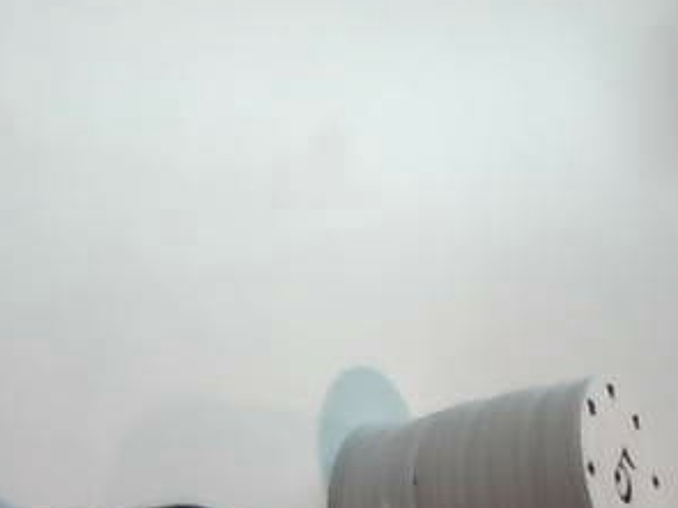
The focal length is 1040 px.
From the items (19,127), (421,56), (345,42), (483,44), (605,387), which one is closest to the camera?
(19,127)

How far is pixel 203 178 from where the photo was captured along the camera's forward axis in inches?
8.06

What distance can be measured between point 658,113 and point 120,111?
1.163 feet

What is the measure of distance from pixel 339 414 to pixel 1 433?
0.082 meters

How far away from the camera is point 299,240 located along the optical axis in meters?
0.226

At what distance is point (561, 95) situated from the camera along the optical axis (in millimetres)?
385

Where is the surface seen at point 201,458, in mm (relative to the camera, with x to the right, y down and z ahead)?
(-24, 35, 186)

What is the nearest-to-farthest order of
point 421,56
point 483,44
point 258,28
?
point 258,28 → point 421,56 → point 483,44

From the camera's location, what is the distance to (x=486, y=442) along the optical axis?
0.197 metres

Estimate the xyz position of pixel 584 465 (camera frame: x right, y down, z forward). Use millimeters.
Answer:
(43, 37, 183)

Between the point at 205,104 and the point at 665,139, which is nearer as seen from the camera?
the point at 205,104

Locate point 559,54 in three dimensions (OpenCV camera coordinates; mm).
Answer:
(85, -77, 395)

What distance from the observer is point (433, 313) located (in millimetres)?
265

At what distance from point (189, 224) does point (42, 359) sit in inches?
1.74

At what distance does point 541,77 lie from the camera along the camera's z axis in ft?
1.219

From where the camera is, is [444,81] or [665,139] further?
[665,139]

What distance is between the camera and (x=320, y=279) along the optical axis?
0.228 m

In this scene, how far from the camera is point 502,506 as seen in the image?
0.190 metres

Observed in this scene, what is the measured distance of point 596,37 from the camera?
1.436ft

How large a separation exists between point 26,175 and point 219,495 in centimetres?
6.4

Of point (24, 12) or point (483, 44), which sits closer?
point (24, 12)

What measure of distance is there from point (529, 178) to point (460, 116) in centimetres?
4.4
